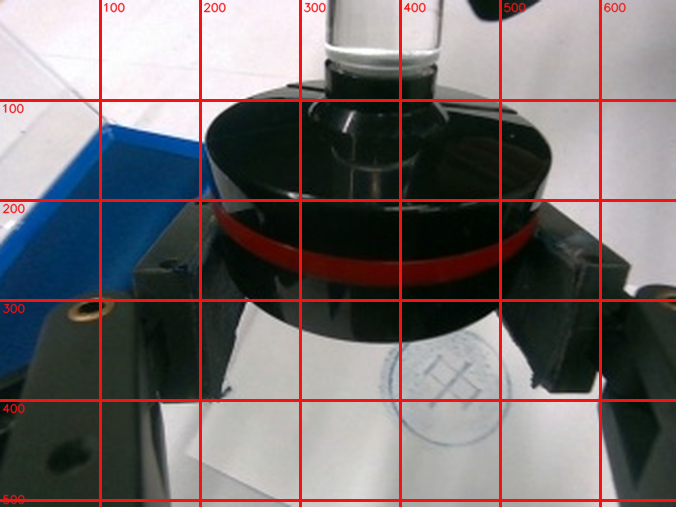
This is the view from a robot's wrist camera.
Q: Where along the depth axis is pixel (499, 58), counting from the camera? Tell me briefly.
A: Relative to the camera, pixel (499, 58) sits at a depth of 231 mm.
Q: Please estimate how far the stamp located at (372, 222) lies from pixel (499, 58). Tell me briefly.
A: A straight line from the stamp located at (372, 222) to pixel (499, 58) would be 216 mm long.
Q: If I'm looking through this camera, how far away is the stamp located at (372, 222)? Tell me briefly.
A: The depth of the stamp located at (372, 222) is 53 mm.
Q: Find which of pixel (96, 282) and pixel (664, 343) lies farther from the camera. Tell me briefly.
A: As for pixel (96, 282) and pixel (664, 343), the farther away is pixel (96, 282).
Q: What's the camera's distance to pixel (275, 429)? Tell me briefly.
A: Along the camera's viewing axis, pixel (275, 429) is 155 mm out.
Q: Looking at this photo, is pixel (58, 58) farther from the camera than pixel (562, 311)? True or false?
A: true
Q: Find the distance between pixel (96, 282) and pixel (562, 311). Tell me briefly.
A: Pixel (562, 311) lies at a distance from pixel (96, 282) of about 176 mm.
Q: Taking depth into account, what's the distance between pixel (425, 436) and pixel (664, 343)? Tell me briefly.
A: A straight line from pixel (425, 436) to pixel (664, 343) would be 106 mm long.
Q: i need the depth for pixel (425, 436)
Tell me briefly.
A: Measured from the camera, pixel (425, 436) is 145 mm away.
